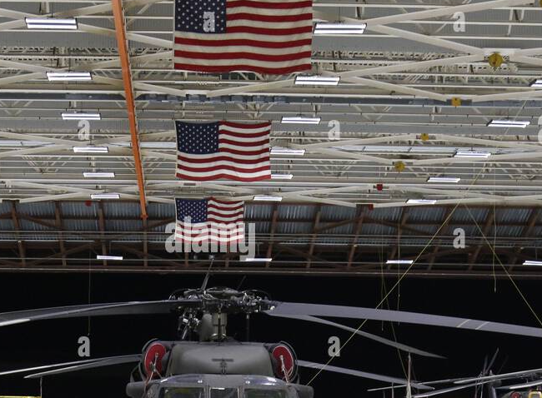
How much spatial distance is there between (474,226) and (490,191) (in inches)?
185

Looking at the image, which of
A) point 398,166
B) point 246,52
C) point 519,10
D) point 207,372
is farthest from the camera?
point 398,166

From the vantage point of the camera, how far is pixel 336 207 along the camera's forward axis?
37866mm

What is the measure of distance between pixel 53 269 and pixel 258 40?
25.0 m

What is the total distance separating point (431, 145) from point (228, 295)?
1530 cm

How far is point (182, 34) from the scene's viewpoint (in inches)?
664

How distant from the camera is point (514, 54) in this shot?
21107mm

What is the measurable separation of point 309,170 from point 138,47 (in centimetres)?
1123

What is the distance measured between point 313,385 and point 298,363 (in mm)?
26733

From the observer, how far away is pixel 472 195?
33.8m

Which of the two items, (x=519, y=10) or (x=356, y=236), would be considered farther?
(x=356, y=236)

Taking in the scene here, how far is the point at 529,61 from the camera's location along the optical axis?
21.3 m

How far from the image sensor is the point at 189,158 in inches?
852

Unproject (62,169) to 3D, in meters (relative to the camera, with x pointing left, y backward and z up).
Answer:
(5.86, -31.77, 0.84)

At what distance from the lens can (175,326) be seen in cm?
4248

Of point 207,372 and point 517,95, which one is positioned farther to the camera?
point 517,95

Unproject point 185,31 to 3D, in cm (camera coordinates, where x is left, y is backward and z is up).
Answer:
(125, -1678, 245)

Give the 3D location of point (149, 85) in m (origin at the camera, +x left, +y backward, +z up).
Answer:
(2.46, -23.12, 2.30)

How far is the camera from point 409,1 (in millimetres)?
19716

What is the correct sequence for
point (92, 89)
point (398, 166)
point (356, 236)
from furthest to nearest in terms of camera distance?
point (356, 236) > point (398, 166) > point (92, 89)

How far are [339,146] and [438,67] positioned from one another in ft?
20.2

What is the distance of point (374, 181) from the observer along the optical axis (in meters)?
32.6

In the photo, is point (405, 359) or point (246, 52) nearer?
point (246, 52)
